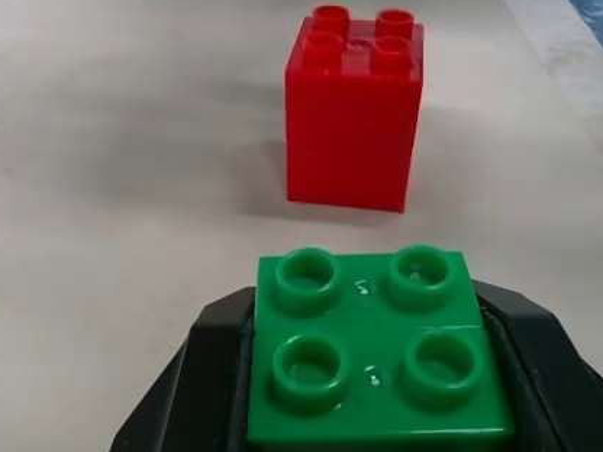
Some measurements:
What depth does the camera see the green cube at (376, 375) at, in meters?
~0.072 meters

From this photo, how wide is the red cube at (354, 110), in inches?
~1.2 inches

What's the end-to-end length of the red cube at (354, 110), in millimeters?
~48 millimeters

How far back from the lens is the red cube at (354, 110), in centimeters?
~13.2 centimeters

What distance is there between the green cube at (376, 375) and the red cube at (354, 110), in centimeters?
~7.9 centimeters

